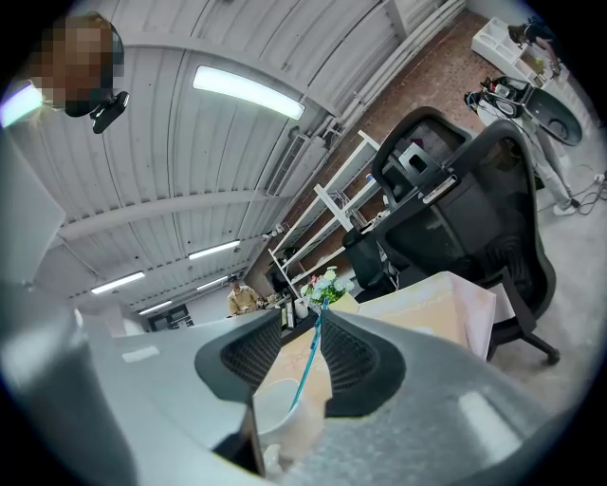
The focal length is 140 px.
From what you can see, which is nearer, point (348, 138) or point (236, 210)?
point (348, 138)

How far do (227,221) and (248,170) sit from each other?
1331 millimetres

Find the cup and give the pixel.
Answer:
(276, 412)

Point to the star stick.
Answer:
(308, 357)

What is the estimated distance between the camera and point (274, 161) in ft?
7.640

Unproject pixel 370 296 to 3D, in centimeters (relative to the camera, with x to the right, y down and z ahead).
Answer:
(71.3, 58.7, 134.4)

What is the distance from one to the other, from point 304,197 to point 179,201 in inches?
91.78

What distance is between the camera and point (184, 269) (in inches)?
128.47

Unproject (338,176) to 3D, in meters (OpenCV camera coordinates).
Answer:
(0.506, -0.888, 1.854)

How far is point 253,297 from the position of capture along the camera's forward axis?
2411 millimetres

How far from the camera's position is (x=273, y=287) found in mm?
4142

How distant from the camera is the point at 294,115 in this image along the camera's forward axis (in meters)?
1.332

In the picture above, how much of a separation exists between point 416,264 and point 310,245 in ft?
7.310

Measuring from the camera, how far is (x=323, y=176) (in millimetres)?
2631

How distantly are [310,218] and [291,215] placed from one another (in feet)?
2.767

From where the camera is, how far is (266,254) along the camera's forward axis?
4.549 metres

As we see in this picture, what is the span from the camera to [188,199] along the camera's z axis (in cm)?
177.3

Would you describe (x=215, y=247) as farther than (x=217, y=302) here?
No

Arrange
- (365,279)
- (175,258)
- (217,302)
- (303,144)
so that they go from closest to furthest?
1. (365,279)
2. (303,144)
3. (175,258)
4. (217,302)
